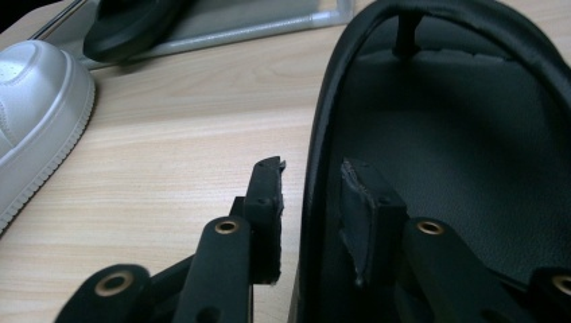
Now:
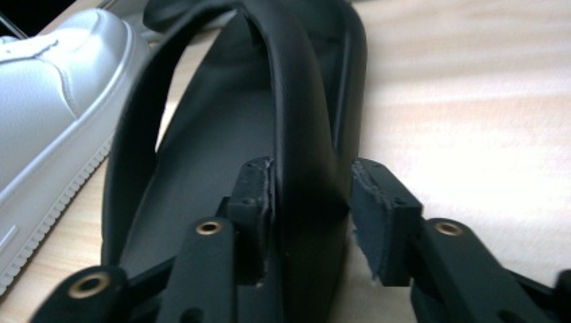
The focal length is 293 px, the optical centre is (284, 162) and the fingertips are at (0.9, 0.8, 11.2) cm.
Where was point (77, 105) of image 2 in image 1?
[13, 134]
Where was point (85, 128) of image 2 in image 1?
[23, 155]
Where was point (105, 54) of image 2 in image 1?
[44, 85]
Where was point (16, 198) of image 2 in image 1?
out of view
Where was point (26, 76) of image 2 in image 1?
out of view
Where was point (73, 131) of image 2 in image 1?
[10, 158]
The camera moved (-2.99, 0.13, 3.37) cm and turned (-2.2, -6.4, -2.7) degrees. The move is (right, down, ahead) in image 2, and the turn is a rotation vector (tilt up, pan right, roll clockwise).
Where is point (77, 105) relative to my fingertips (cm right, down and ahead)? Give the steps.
Same point in image 1: (13, 134)
Lens distortion: small
Without the rotation = (13, 134) rotated by (2.2, 6.4, 2.7) degrees = (69, 115)
Parallax in y = 115 - 105 = 10 px
Pixels from centre = 115 - 162 = -47 px
Depth = (focal length * move down - pixels from centre * move ahead) / parallax = (293 * 0.13 - (-47) * 3.37) / 10 = (38.09 - (-158.39)) / 10 = 196.48 / 10 = 19.6 cm
Right of the camera ~ -14.0 cm
Down from the camera ~ -3.8 cm
From the fingertips = (right, down, depth) - fingertips = (-14.0, -3.8, 19.6) - (0.9, 0.8, 11.2) = (-14.9, -4.6, 8.4) cm
Between the fingers? no
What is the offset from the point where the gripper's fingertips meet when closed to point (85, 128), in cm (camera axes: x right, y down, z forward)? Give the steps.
Same point in image 1: (23, 155)
Lens distortion: small
Without the rotation = (23, 155) rotated by (2.2, 6.4, 2.7) degrees = (77, 134)
Parallax in x = 77 - 85 = -8 px, too small to triangulate
Depth by eye ~ 20.0 cm
Right of the camera = (x - centre x) * depth / focal length = (85 - 284) * 20.0 / 293 = -13.6 cm
Down from the camera = (y - centre y) * depth / focal length = (128 - 162) * 20.0 / 293 = -2.3 cm
From the fingertips = (right, down, depth) - fingertips = (-13.6, -2.3, 20.0) - (0.9, 0.8, 11.2) = (-14.5, -3.1, 8.8) cm
Between the fingers? no
